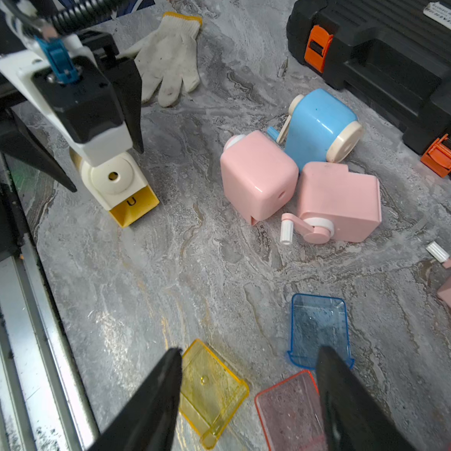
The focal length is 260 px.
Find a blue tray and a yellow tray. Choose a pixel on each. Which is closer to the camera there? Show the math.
Blue tray: pixel (318, 312), depth ≈ 25.8 cm
Yellow tray: pixel (213, 390), depth ≈ 22.7 cm
Depths: 22.7 < 25.8
Answer: yellow tray
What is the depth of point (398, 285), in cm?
27.2
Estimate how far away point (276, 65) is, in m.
0.430
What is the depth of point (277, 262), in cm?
28.0
